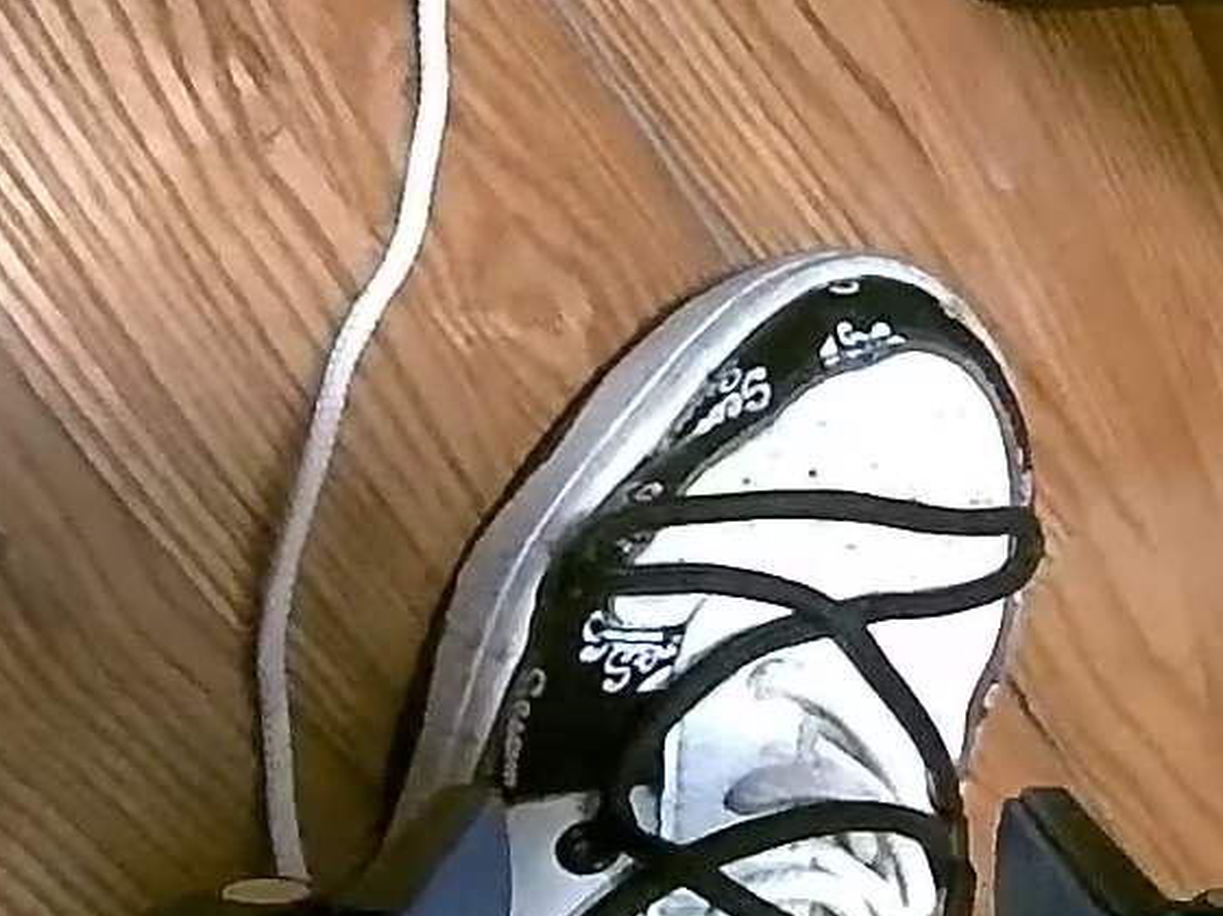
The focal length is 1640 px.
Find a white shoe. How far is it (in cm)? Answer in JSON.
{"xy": [720, 648], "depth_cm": 23.6}
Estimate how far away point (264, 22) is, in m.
0.26
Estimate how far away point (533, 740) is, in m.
0.24
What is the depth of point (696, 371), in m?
0.27
